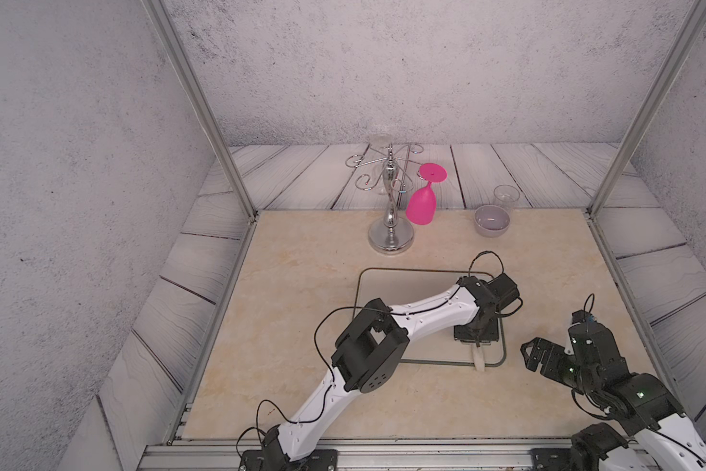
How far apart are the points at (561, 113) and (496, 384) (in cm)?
74.0
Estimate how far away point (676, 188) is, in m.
0.908
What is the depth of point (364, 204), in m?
1.255
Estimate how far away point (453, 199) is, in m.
1.241
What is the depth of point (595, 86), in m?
0.951
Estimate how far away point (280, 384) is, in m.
0.867
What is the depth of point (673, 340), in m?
0.925
